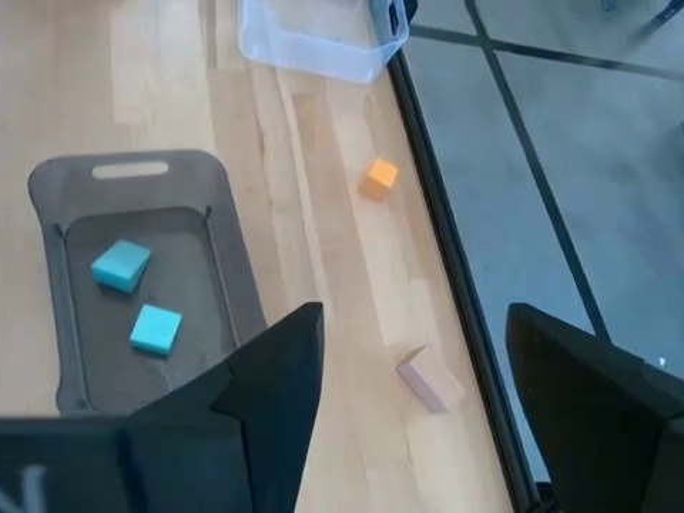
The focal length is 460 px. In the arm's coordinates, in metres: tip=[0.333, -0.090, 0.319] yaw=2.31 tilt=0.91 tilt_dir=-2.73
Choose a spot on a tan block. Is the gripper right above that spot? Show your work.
Tan block: pixel (429, 378)
Going straight down, the gripper lands at: (224, 448)
Gap right in the image: about 0.183 m
Gap up in the image: about 0.069 m
Image right, in the arm's axes = (cos(yaw), sin(yaw)) = (cos(2.31), sin(2.31)) = (-0.674, 0.739)
Image up, in the arm's axes = (-sin(yaw), cos(yaw)) = (-0.739, -0.674)
Move = gap right * image right + gap up * image up = 0.183 * (-0.674, 0.739) + 0.069 * (-0.739, -0.674) = (-0.174, 0.089) m
Target = tip + move = (0.333, -0.090) + (-0.174, 0.089) = (0.159, -0.001) m
Distance to move = sqrt((-0.174)^2 + 0.089^2) = 0.195 m
Lined up (within 0.02 m)? 0.195 >= 0.02, so no
